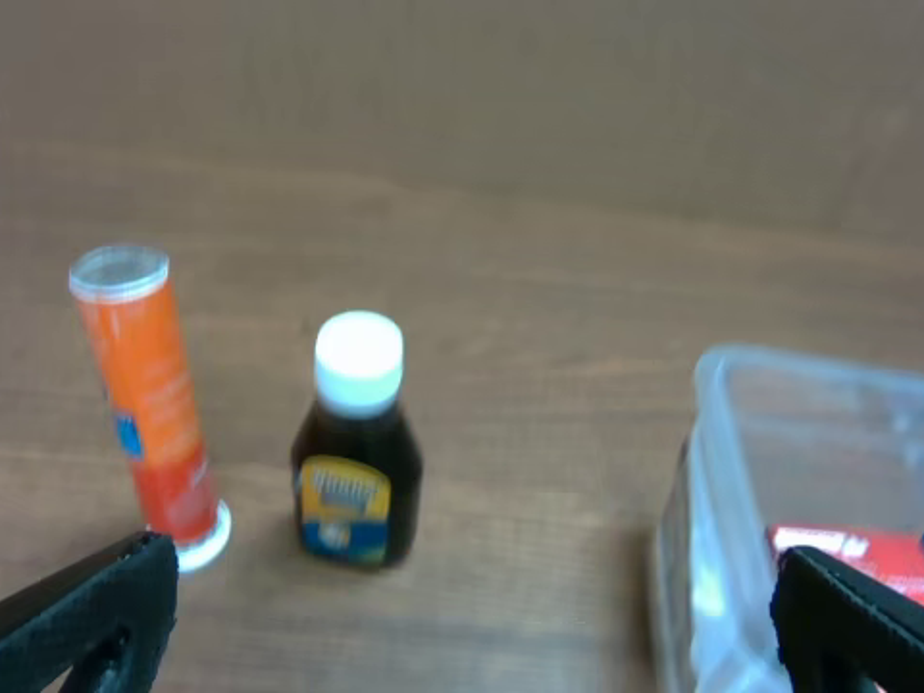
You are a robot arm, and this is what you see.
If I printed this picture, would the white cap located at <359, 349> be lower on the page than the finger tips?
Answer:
No.
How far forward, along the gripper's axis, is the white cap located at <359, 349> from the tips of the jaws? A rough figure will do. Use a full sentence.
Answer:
Counting only the direction the gripper points, the white cap located at <359, 349> is ahead of the jaw tips by 12 cm.
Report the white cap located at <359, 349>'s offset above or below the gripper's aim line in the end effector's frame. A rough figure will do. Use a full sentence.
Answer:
The gripper's vertical error to the white cap located at <359, 349>, expressed in its own frame, is 2 cm down.
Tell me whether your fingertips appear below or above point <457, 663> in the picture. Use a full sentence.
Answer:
The fingertips appear above point <457, 663> in the picture.
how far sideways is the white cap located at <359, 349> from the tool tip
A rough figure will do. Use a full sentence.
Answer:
The TCP must translate sideways to align with the white cap located at <359, 349>, by 4 cm left.
